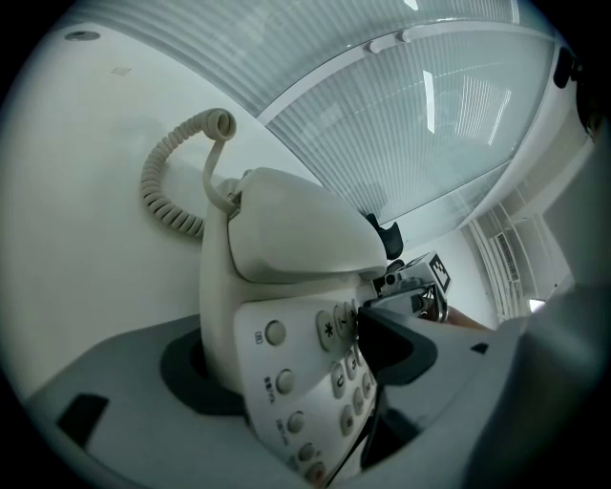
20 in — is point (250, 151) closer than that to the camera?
Yep.
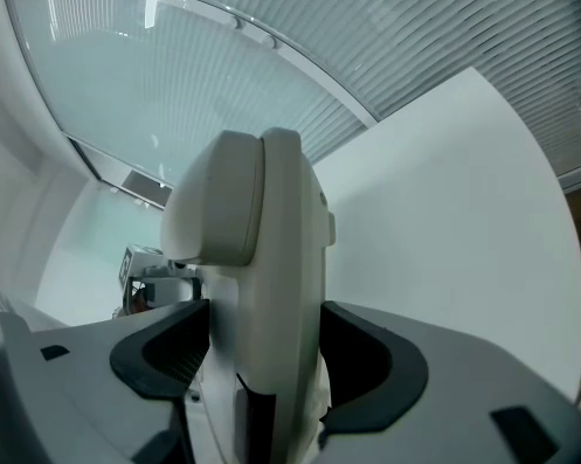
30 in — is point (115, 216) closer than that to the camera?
Nope.
